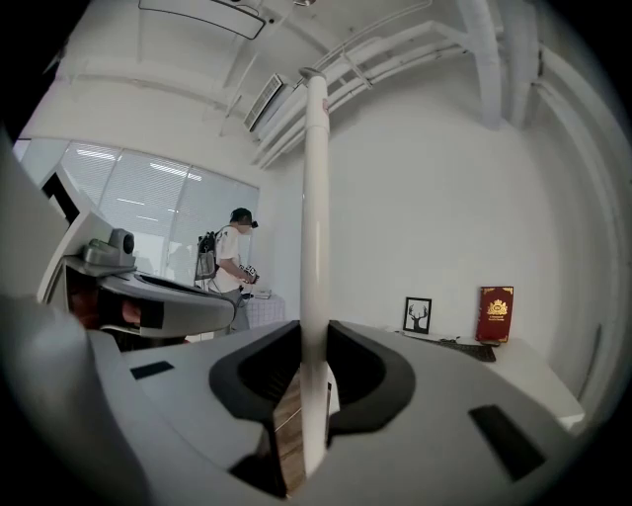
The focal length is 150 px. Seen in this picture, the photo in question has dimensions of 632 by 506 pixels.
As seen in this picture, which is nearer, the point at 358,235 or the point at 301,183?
the point at 358,235

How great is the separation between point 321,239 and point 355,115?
196.5cm

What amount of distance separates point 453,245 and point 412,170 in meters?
0.571

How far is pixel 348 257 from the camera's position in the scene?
1.169 metres

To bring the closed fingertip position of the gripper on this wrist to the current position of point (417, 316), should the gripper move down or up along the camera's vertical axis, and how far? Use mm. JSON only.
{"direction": "down", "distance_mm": 336}

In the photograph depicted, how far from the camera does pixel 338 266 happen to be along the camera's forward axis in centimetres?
122.9

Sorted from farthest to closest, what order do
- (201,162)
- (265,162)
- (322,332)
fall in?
(265,162), (201,162), (322,332)

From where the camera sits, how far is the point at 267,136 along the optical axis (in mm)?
1631

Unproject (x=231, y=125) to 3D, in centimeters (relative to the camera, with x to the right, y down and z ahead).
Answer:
(-145.4, -211.9, 187.0)

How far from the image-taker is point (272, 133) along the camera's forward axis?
157.5cm

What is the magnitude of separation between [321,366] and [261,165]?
8.877ft

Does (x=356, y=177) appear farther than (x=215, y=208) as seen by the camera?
No

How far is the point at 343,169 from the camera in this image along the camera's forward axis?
4.394ft

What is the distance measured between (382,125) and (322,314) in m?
1.610

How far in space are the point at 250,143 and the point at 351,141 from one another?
186.5 centimetres

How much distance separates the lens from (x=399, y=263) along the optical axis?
0.874m

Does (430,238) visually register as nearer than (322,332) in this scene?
No

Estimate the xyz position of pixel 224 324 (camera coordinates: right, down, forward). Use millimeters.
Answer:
(-75, 61, 102)

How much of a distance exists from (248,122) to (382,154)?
177.9cm

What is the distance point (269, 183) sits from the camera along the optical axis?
236.0 cm

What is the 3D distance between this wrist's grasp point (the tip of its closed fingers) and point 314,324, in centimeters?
1.1

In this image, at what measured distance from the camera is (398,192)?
922 mm

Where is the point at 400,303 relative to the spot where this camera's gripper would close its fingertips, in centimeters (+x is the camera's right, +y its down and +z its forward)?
(52.2, 28.2, 72.0)

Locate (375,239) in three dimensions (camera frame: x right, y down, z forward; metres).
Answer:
(0.415, -0.074, 1.018)

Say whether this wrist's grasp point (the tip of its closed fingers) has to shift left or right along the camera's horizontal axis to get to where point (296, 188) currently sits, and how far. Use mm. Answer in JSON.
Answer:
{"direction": "left", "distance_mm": 274}

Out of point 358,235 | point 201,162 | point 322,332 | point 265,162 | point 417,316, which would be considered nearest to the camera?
point 322,332

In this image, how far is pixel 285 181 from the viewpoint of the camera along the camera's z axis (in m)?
2.220
